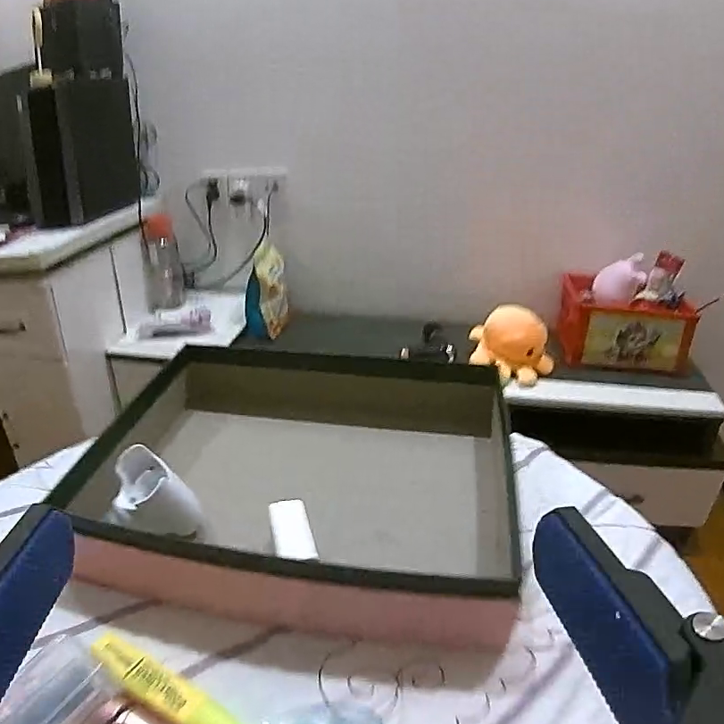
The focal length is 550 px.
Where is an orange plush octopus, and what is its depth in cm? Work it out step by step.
Location: (511, 337)
Opposite edges: (511, 304), (511, 375)
Span in pixels = 375 − 304 = 71 px
Actual span ≈ 15.3 cm
Distance = focal length × actual span ÷ span in pixels = 550 × 15.3 ÷ 71 = 118.5 cm
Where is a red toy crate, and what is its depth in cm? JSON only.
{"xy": [650, 337], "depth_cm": 109.4}
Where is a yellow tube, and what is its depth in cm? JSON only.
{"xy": [129, 664], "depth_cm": 25.3}
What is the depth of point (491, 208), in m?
1.285
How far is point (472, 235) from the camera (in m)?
1.328
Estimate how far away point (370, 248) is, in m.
1.417
